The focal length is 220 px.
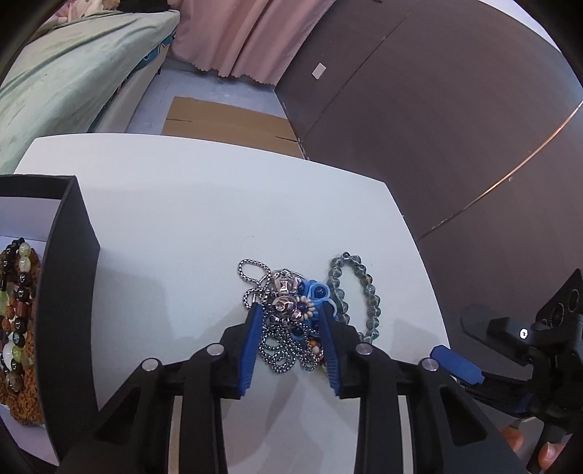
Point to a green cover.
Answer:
(66,80)

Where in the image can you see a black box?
(69, 255)

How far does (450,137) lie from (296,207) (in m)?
0.601

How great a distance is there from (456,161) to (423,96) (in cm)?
26.1

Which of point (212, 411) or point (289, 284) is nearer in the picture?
point (212, 411)

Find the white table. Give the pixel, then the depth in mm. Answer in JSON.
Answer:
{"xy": [190, 219], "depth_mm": 137}

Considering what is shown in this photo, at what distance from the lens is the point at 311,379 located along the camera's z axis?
0.126 metres

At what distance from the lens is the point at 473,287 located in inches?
17.12

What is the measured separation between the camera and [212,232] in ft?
0.465

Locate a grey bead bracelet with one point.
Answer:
[361, 292]

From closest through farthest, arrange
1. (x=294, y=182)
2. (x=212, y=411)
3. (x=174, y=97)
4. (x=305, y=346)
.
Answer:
(x=212, y=411)
(x=305, y=346)
(x=294, y=182)
(x=174, y=97)

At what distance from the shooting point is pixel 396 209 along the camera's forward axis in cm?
28.5

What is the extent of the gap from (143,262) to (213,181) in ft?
0.273

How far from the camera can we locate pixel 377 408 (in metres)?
0.045

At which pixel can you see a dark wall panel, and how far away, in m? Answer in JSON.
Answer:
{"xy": [437, 128], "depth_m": 0.490}

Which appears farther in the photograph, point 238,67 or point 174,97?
point 238,67

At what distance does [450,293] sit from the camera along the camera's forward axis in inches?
19.47

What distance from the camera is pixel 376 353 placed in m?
0.069

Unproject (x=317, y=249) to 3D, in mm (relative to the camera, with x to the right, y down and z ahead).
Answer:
(21, 0, 180)

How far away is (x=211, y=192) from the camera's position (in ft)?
0.508

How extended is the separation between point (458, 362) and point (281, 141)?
3.733 ft

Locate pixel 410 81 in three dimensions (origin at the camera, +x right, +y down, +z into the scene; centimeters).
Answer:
(41.3, -58.2, 52.9)
